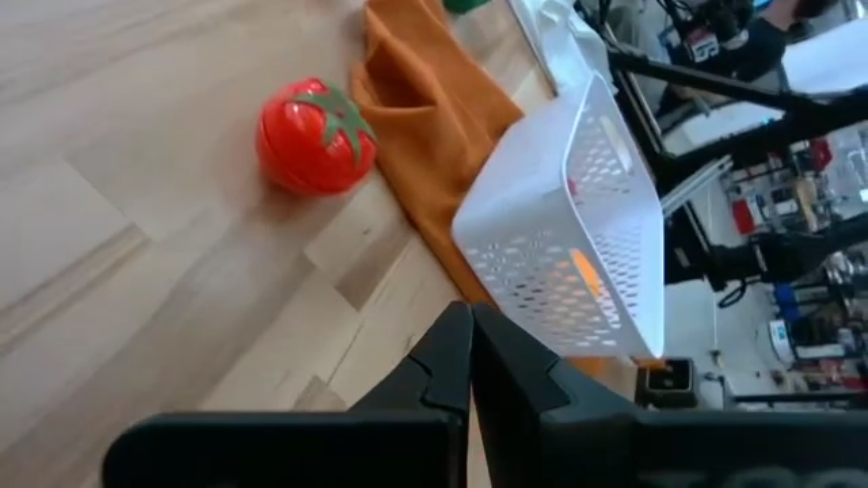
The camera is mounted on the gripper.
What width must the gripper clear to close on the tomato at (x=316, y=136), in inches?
2.1 in
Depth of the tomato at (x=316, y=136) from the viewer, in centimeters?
18.6 cm
